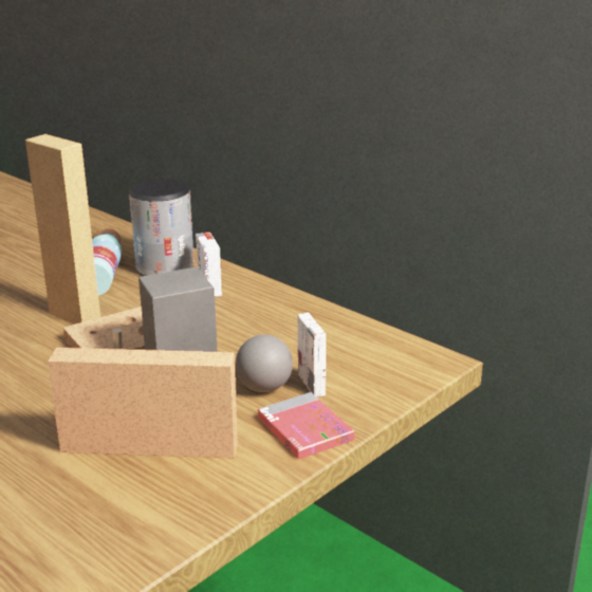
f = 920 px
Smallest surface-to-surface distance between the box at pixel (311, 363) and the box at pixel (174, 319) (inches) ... 3.2
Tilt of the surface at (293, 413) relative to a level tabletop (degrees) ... 0
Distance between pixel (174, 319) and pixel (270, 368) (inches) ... 4.1
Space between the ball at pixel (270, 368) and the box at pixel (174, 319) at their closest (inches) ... 1.0
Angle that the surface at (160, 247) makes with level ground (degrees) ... 90
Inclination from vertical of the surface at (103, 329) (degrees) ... 90
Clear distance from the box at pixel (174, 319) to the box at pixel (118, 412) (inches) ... 3.6
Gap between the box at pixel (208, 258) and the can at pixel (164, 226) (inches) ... 0.9
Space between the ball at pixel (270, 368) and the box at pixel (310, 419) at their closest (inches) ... 0.8
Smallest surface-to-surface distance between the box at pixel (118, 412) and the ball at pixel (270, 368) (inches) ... 2.7
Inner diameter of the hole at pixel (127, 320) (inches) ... 0.8
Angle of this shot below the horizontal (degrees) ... 26
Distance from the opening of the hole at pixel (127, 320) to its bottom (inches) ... 0.2
